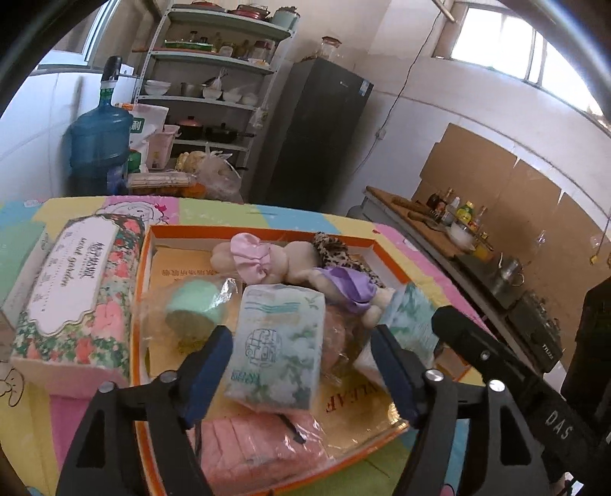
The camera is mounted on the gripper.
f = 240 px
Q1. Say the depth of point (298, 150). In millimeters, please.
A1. 1659mm.

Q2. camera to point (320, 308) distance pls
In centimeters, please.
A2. 14.3cm.

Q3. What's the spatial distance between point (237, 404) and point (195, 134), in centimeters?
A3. 193.6cm.

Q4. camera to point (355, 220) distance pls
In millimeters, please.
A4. 480mm.

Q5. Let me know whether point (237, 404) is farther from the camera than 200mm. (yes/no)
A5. No.

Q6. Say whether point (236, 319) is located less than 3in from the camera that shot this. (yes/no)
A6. No.

